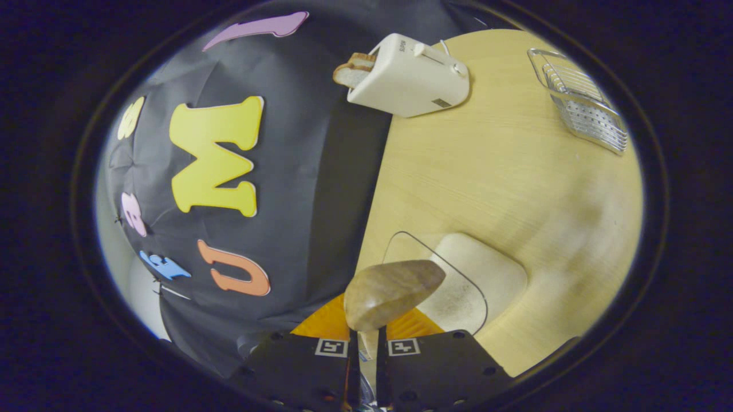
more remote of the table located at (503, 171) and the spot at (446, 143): The spot at (446, 143).
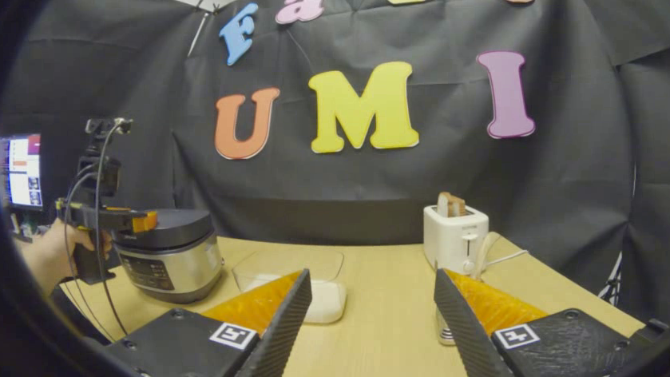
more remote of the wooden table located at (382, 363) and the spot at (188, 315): The wooden table located at (382, 363).
